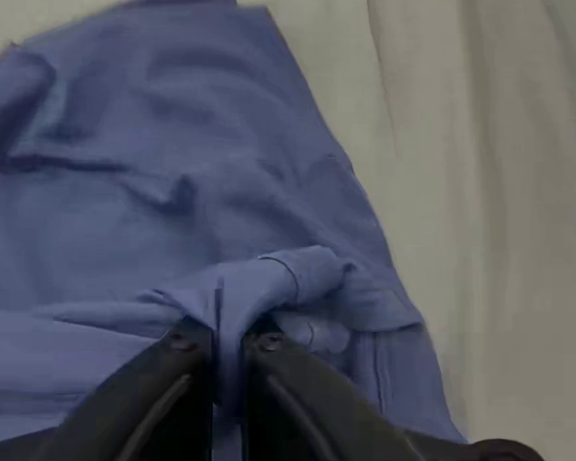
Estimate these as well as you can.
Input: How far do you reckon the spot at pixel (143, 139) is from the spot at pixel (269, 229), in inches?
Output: around 2.5 inches
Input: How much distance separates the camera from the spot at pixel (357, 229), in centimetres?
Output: around 16.3 centimetres
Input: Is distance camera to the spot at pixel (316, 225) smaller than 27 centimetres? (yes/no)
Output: yes
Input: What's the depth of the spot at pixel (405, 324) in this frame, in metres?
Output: around 0.144 metres
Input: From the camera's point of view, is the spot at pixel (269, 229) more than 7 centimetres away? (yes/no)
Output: yes
